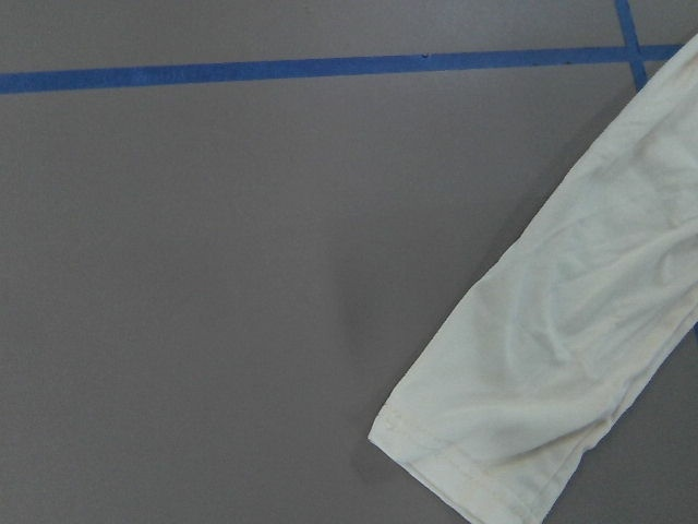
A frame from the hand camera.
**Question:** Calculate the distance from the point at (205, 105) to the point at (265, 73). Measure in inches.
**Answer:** Estimated: 1.4 inches.

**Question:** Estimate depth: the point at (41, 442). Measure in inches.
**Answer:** That's 8.4 inches.

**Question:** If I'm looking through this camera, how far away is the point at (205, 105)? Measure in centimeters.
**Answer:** The depth is 24.8 centimeters.

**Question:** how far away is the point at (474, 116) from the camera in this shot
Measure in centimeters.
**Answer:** Estimated at 27.8 centimeters.

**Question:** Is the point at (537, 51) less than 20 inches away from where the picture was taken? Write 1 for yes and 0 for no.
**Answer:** 1

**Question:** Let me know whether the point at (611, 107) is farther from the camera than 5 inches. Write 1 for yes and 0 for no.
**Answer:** 1

